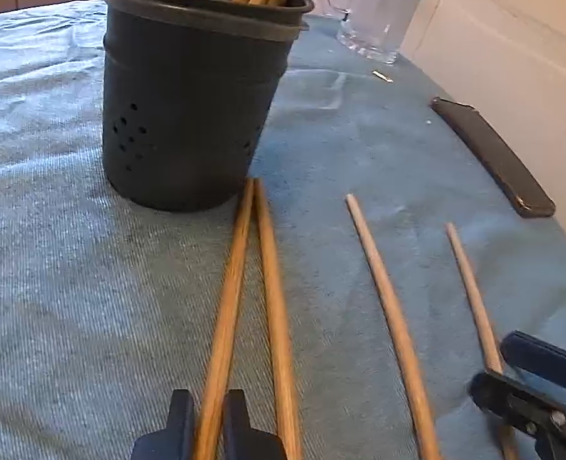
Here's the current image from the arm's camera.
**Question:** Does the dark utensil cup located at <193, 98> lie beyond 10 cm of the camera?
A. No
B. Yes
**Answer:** B

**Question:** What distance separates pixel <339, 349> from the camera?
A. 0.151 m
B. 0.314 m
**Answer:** A

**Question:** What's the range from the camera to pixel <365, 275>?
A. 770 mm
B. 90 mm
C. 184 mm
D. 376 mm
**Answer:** C

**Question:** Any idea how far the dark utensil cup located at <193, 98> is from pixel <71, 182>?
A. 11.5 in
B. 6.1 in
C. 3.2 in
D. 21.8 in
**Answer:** C

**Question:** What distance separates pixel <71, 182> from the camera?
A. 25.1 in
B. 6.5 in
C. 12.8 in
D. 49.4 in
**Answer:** B

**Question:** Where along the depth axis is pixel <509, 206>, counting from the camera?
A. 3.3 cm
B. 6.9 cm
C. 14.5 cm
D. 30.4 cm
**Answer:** D

